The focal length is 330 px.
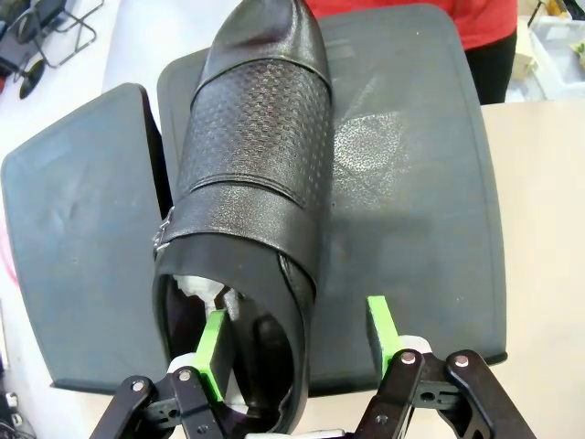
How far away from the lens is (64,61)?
1.743 m

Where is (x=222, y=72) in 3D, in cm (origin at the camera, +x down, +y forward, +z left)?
(-8.0, 15.9, 3.8)

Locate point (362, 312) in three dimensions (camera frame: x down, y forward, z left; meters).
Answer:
(0.056, 0.204, -0.043)

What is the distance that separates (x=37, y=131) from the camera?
5.506 ft

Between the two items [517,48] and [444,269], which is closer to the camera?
[444,269]

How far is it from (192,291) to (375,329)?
0.095 metres

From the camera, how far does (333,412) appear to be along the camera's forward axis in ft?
0.865

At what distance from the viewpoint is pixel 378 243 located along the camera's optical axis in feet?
0.650

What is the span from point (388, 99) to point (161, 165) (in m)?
0.160

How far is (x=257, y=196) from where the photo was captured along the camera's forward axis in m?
0.127

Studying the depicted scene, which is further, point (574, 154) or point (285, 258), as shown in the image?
point (574, 154)

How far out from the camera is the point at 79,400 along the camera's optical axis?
31.9 cm

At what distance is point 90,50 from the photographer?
1684mm

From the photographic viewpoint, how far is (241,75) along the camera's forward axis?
154 millimetres

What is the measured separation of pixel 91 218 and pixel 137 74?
1.709m

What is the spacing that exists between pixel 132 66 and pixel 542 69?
2099mm

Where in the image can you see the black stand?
[412, 182]

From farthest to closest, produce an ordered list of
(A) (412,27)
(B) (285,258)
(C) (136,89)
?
(C) (136,89) > (A) (412,27) > (B) (285,258)
